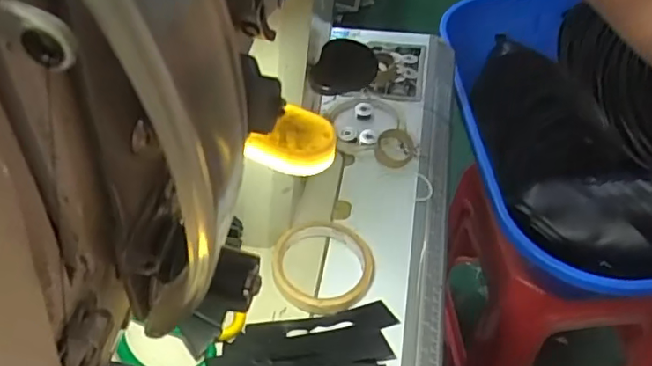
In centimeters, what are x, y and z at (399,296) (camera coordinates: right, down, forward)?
(6.6, 10.3, 52.3)

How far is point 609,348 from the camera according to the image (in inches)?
48.00

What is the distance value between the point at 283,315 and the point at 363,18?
1.993 metres

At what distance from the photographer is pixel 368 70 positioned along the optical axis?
0.418 metres

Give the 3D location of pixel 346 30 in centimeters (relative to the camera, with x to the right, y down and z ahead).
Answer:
(2.9, -21.3, 81.5)

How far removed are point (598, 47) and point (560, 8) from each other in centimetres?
20.1

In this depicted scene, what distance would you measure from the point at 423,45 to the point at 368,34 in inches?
2.95

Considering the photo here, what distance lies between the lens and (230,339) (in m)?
0.480

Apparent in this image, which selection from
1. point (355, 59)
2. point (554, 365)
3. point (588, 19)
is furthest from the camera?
point (554, 365)

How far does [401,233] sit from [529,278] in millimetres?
336

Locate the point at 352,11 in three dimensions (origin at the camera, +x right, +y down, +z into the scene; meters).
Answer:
(0.104, -0.662, 2.257)

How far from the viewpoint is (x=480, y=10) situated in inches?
39.25

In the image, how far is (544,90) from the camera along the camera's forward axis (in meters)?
0.882

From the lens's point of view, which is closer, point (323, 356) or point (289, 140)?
point (289, 140)

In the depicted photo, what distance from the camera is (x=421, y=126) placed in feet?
2.216

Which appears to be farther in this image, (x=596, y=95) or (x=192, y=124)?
(x=596, y=95)

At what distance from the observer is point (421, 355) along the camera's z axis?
0.495m

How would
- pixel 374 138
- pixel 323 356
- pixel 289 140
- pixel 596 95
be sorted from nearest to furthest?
pixel 289 140 < pixel 323 356 < pixel 374 138 < pixel 596 95

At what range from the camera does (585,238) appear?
2.210 feet

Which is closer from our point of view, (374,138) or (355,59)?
(355,59)

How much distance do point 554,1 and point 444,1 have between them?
1.720 metres

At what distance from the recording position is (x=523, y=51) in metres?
0.978

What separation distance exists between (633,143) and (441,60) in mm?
259
